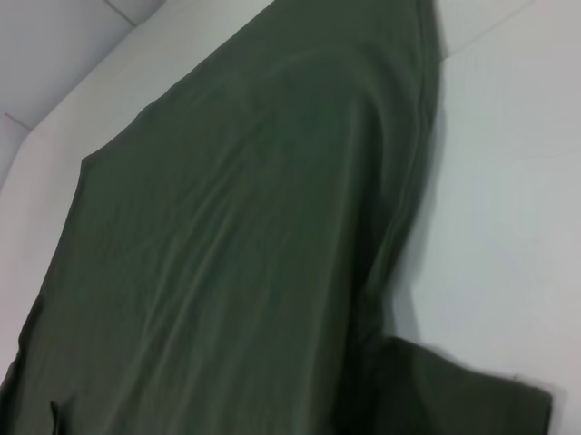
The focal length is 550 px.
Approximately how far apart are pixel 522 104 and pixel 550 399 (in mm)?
152

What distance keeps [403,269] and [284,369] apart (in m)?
0.08

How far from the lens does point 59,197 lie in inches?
30.84

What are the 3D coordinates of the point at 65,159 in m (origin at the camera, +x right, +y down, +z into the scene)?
(-0.358, -0.095, 0.865)

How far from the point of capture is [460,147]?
0.30 m

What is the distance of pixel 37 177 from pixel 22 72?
0.26 m

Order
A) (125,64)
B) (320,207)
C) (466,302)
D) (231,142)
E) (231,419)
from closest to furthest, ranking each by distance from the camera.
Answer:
(466,302)
(231,419)
(320,207)
(231,142)
(125,64)

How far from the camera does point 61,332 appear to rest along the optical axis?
1.742 ft

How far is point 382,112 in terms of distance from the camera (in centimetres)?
35.7

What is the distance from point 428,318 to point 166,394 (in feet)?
0.62

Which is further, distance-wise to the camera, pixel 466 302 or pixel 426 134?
pixel 426 134

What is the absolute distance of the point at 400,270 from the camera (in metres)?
0.28

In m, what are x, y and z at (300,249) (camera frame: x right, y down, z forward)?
(0.003, 0.018, 0.338)

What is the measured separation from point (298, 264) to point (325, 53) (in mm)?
204

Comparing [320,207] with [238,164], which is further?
[238,164]

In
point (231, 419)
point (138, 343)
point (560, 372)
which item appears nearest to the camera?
point (560, 372)

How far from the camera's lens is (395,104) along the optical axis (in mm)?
353

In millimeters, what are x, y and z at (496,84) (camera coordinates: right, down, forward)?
(111, -75, 306)

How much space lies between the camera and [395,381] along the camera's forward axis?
24.5 cm

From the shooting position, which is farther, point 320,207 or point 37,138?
point 37,138

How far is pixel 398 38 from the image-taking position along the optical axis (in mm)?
392

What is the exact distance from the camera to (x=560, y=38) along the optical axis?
291 millimetres
